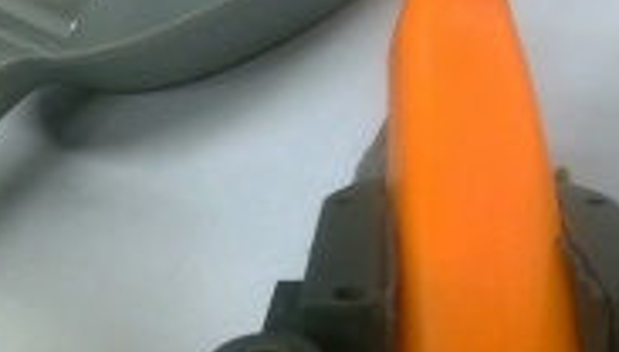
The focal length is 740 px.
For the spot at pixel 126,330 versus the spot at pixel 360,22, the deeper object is the spot at pixel 360,22.
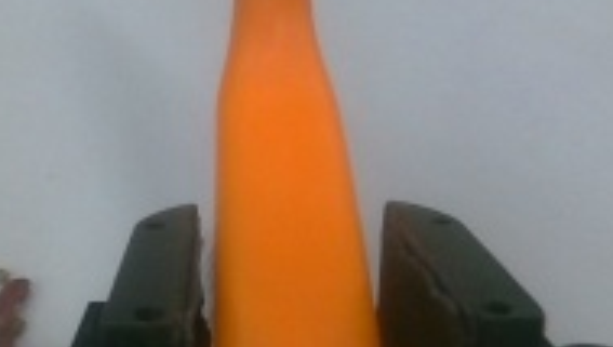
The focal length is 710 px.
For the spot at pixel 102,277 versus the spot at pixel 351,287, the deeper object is the spot at pixel 102,277.
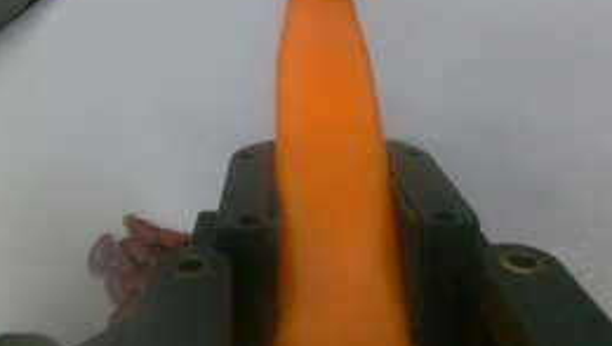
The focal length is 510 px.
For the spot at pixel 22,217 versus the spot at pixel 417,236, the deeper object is the spot at pixel 22,217.
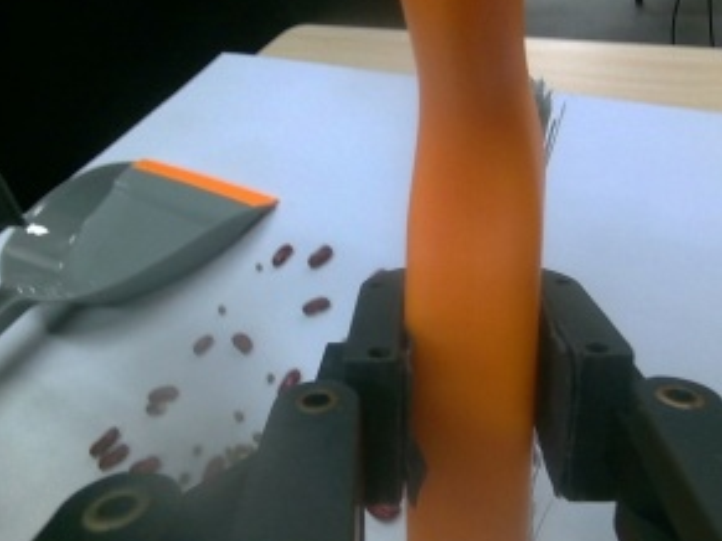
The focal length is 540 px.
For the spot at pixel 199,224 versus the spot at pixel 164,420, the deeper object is the spot at pixel 199,224.
